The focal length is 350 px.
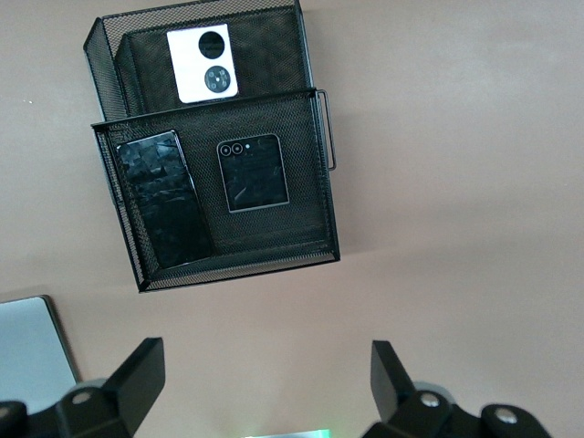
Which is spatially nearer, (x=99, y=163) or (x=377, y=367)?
(x=377, y=367)

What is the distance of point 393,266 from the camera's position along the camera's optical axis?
0.585 m

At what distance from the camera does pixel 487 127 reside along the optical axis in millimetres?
540

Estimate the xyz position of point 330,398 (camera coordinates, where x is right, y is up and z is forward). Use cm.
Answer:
(6.6, -32.3, 63.7)

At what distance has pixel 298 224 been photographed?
0.531 meters

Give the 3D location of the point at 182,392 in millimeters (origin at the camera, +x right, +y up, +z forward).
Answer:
(-201, -308, 626)

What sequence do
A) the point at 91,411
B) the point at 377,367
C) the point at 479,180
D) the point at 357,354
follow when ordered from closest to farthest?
the point at 91,411, the point at 377,367, the point at 479,180, the point at 357,354

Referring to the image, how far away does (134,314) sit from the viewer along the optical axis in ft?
1.940

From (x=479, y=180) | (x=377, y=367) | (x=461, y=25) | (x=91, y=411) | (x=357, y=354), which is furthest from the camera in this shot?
(x=357, y=354)

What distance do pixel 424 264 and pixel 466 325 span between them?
0.141 meters

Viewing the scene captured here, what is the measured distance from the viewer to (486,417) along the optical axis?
9.7 centimetres

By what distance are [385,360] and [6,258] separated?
2.170 ft

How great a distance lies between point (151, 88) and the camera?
1.685ft

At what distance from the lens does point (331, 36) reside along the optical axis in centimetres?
50.8

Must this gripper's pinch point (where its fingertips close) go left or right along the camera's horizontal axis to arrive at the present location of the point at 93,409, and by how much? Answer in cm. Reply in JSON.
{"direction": "left", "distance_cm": 4.7}

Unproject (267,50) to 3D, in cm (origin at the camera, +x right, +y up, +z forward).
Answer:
(-3.8, 24.5, 50.8)

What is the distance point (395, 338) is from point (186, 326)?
36.1 cm

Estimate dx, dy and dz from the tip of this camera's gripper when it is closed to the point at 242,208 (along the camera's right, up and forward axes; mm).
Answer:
(-51, 74, 255)

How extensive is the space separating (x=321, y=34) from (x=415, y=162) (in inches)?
9.35

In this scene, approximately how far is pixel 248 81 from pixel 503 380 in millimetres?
678

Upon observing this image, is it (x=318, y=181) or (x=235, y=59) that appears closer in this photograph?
(x=318, y=181)

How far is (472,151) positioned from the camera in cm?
54.8

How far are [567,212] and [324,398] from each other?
52.0 cm

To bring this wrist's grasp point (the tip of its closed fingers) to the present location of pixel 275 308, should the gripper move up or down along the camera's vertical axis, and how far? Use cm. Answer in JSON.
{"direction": "down", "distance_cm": 8.9}

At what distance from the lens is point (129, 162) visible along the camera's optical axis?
403 millimetres

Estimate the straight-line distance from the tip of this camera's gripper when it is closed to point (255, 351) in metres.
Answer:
0.482

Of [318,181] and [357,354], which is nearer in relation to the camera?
[318,181]
